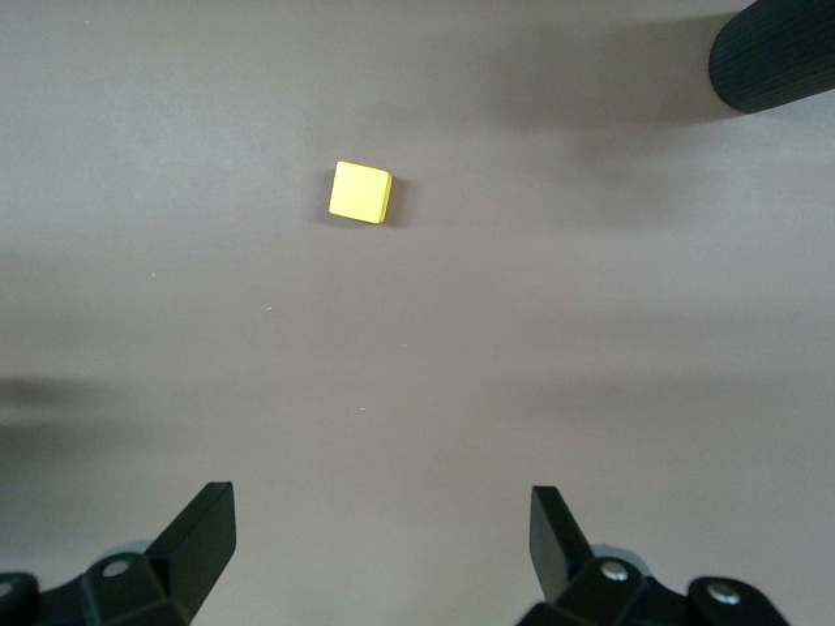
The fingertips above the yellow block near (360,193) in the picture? no
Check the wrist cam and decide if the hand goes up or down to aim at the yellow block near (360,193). up
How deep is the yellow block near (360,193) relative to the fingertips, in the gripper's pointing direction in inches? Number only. 13.2
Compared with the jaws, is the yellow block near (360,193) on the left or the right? left
